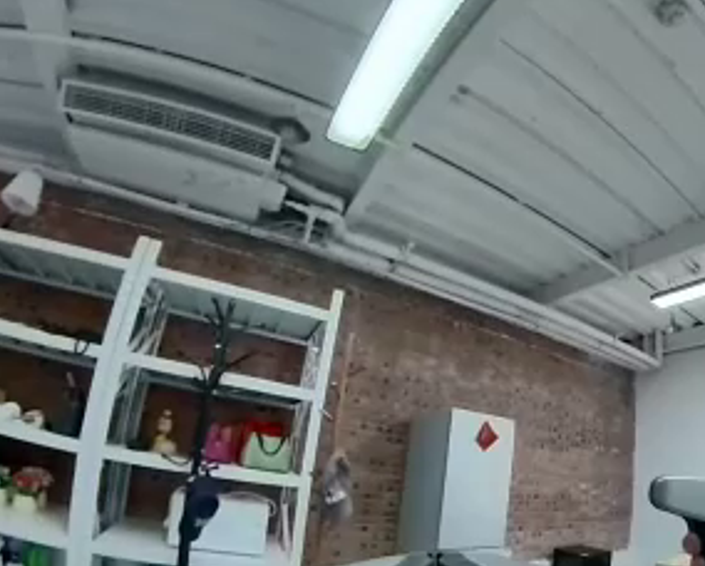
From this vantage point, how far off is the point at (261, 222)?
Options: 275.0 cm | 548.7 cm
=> 275.0 cm
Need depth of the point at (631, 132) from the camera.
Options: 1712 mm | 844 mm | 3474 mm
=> 1712 mm
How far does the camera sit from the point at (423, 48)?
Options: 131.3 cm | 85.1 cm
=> 131.3 cm
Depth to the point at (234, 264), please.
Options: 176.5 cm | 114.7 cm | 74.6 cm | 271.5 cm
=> 271.5 cm
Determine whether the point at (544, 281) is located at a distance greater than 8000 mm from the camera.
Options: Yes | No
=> No
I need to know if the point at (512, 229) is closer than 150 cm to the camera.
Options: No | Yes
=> No
